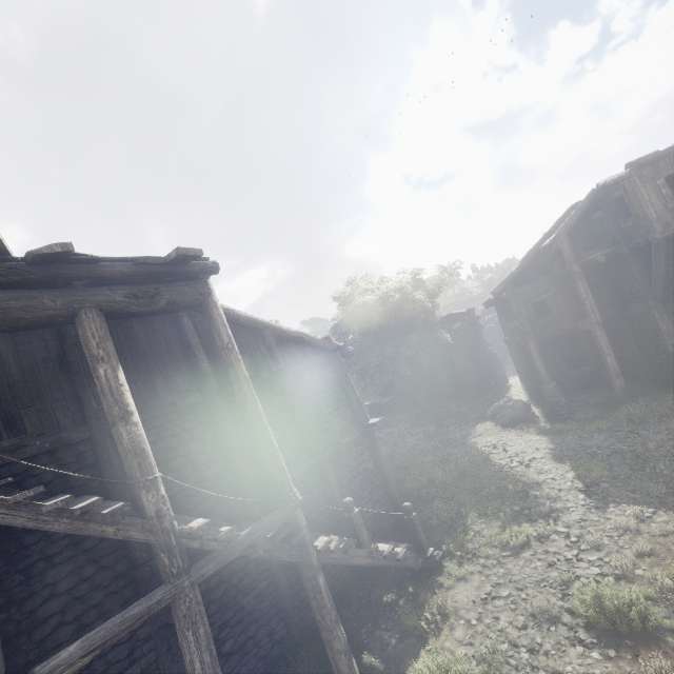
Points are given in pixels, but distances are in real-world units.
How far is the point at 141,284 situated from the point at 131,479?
3.49m

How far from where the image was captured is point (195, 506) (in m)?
7.85

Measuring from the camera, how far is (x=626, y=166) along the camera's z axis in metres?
13.4

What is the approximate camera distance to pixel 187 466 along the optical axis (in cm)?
801

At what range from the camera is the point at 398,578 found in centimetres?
941

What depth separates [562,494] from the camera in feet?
34.2

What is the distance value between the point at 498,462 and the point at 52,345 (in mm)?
14524

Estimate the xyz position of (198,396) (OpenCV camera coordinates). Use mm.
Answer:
(-3554, 1527, 8648)

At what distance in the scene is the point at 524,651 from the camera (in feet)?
20.5

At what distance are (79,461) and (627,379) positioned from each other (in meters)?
24.3

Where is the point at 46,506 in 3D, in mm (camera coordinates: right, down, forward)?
(-3982, 2320, 4625)

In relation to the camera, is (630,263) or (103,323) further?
(630,263)

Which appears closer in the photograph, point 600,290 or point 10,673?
point 10,673

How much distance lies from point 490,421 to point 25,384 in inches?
719

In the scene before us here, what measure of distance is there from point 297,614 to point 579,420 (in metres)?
14.2

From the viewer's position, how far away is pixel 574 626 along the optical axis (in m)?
6.40

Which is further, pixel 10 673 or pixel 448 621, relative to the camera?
pixel 448 621

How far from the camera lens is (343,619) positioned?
8641 mm

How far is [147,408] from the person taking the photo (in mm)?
7805

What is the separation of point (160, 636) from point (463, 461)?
11.3m

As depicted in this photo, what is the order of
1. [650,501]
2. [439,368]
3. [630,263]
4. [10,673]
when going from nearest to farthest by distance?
[10,673] < [650,501] < [630,263] < [439,368]

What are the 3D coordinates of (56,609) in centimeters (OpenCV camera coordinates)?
(-491, 476, 589)

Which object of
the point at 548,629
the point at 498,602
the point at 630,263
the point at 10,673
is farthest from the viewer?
the point at 630,263
